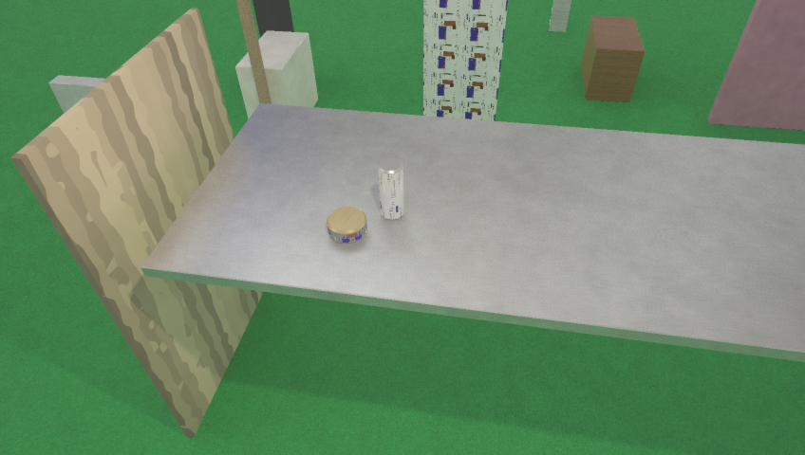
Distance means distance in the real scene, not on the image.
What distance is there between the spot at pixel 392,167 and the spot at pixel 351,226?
About 15 centimeters
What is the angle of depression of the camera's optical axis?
About 43°
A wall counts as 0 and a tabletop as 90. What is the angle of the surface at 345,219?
About 90°
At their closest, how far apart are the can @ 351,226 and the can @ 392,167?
About 4 centimeters
